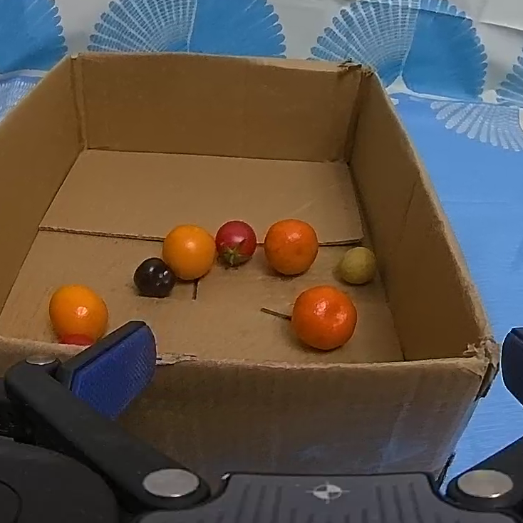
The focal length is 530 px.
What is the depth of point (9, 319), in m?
0.30
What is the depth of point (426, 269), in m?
0.29
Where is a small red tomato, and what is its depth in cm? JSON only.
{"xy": [235, 241], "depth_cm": 37.3}
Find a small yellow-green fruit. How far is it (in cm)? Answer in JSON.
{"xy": [358, 266], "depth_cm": 36.5}
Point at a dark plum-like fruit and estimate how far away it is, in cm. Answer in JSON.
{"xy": [153, 276], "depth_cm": 33.6}
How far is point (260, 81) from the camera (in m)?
0.47
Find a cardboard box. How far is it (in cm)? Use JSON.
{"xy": [185, 389], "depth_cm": 18.7}
